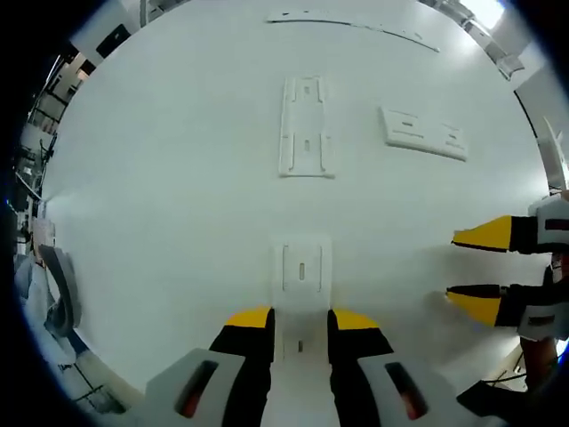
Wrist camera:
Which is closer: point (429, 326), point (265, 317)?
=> Comparing how far point (429, 326) and point (265, 317) are from the camera, the nearer is point (265, 317).
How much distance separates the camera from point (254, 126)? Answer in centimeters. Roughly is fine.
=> The distance from the camera to point (254, 126) is 13 centimetres.
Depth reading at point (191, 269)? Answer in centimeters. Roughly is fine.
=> The range from the camera to point (191, 269) is 13 centimetres.
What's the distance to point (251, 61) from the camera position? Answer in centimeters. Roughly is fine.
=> The range from the camera to point (251, 61) is 14 centimetres.
